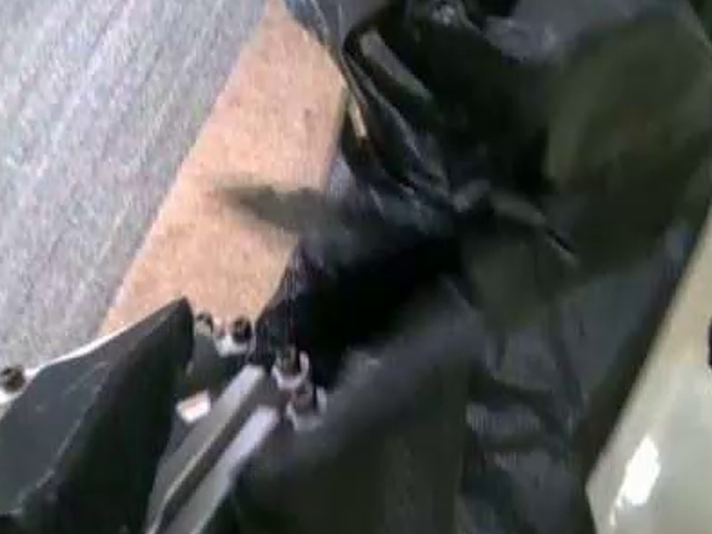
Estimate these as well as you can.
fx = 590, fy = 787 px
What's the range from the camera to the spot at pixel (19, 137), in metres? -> about 0.725 m
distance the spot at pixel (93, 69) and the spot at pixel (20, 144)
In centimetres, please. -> about 10.8 cm
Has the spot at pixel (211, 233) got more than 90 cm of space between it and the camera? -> no
